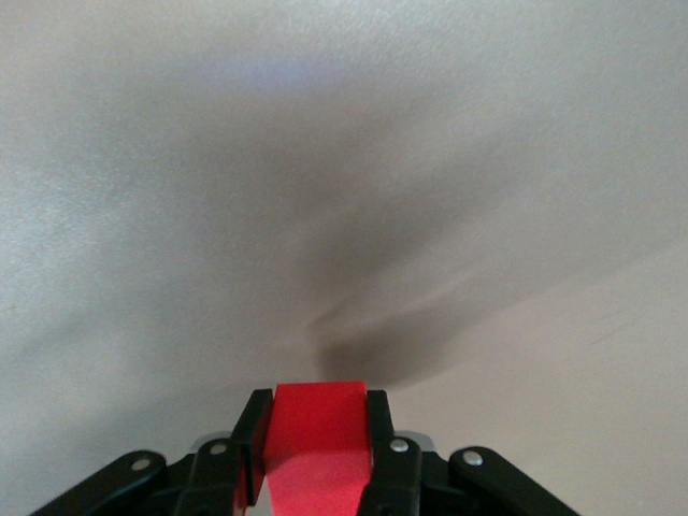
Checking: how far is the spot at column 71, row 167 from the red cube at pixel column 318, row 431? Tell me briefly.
Around 12.4 centimeters, point to point.
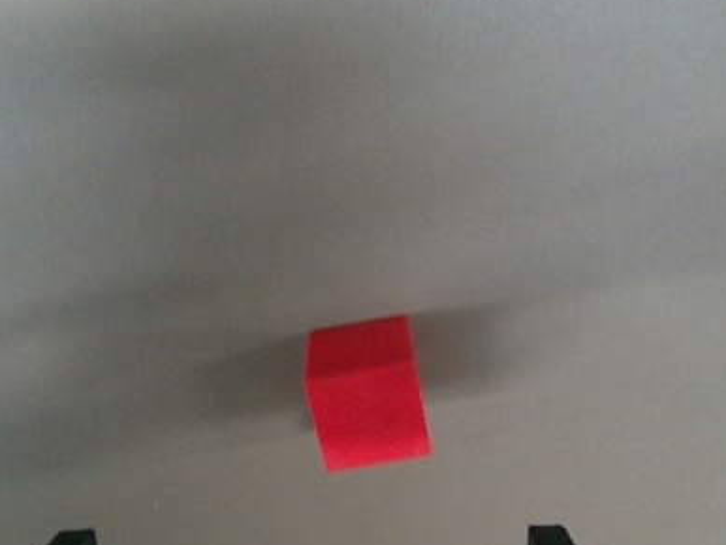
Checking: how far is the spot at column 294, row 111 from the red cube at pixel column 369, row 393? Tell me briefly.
Around 9.1 centimeters, point to point.
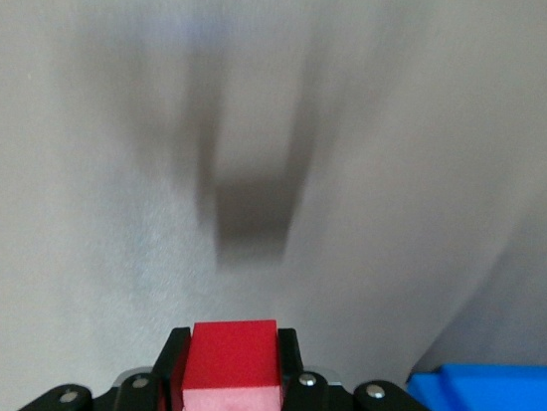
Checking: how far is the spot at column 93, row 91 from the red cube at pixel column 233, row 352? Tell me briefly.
Around 12.1 centimeters, point to point.
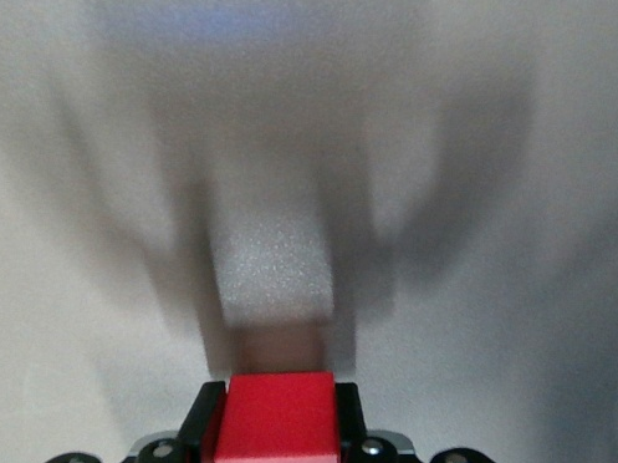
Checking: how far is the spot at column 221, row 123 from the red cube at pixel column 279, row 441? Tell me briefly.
Around 8.8 centimeters, point to point.
